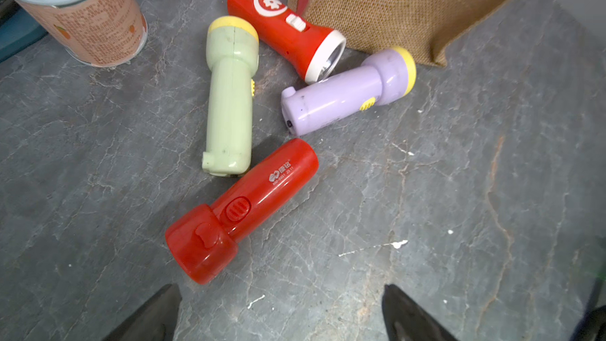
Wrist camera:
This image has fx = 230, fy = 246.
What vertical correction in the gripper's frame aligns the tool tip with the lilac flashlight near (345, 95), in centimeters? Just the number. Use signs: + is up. 5.0
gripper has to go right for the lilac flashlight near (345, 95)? Yep
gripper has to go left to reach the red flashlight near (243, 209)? Yep
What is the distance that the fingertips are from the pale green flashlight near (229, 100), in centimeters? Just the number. 13.6
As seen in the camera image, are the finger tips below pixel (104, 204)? Yep
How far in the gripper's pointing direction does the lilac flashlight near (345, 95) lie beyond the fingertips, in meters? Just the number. 0.136
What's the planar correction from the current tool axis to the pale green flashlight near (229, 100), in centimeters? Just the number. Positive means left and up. 4.1, 4.9
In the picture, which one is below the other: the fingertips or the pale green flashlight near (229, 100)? The fingertips
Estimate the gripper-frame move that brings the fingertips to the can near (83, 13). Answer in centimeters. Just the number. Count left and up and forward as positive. 14.2, 10.6, 12.9
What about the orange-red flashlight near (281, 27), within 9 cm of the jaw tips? Nope
